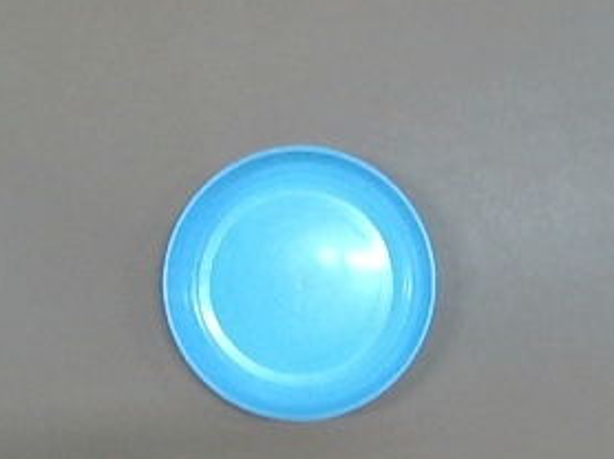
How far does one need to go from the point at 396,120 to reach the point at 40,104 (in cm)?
26.9

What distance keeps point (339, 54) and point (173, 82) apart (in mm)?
126

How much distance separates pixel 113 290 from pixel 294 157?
0.556ft

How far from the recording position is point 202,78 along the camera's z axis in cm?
66.0

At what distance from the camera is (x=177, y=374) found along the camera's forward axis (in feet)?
2.11

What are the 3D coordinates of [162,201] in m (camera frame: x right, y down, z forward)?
(-0.108, -0.019, 0.655)

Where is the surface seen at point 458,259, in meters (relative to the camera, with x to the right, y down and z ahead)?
(0.113, 0.023, 0.633)

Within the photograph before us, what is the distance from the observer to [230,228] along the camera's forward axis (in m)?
0.64

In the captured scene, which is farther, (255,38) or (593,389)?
(255,38)

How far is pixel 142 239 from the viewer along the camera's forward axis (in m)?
0.65

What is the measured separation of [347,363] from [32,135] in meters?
0.29

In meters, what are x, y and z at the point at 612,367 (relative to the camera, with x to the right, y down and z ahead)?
(0.227, 0.102, 0.617)

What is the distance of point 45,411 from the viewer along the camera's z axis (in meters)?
0.65

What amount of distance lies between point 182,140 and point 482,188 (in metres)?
0.23

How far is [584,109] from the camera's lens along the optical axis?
0.64 metres

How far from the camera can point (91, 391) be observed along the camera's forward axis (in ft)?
2.12

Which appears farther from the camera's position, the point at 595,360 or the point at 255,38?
the point at 255,38

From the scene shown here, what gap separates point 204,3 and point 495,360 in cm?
34.6

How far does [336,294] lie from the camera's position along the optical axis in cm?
62.9

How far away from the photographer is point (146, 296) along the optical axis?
64.9 cm
